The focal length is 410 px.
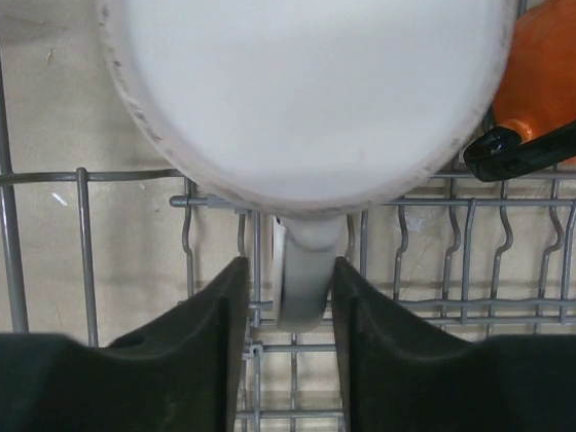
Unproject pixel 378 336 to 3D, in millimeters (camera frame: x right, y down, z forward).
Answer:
(17, 23, 77)

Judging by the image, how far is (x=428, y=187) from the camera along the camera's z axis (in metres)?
0.223

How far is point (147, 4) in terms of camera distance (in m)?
0.094

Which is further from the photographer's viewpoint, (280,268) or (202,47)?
(280,268)

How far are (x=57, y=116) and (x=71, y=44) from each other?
38mm

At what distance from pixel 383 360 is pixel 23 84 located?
0.232 m

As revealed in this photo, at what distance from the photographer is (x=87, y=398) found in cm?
4.2

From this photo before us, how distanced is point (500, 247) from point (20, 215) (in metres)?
0.271

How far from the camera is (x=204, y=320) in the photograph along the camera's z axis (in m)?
0.088

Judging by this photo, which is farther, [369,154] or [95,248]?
[95,248]

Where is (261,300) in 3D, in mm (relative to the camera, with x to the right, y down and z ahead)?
(-15, 48, 230)

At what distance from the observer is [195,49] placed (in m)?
0.097

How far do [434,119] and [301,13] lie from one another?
4.2 cm

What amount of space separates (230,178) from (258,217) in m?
0.120

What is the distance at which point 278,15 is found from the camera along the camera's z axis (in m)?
0.096

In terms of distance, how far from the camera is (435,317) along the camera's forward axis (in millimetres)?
235

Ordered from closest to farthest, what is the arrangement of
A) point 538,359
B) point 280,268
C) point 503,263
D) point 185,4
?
point 538,359, point 185,4, point 280,268, point 503,263

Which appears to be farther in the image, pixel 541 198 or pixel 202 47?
pixel 541 198

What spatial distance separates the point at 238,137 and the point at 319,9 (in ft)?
0.118

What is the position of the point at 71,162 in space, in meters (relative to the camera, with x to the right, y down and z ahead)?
(-0.117, -0.029, 0.219)

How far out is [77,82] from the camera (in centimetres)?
21.2

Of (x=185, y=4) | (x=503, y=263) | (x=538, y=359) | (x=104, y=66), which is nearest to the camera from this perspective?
(x=538, y=359)

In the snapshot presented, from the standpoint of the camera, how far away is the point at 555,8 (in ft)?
0.562
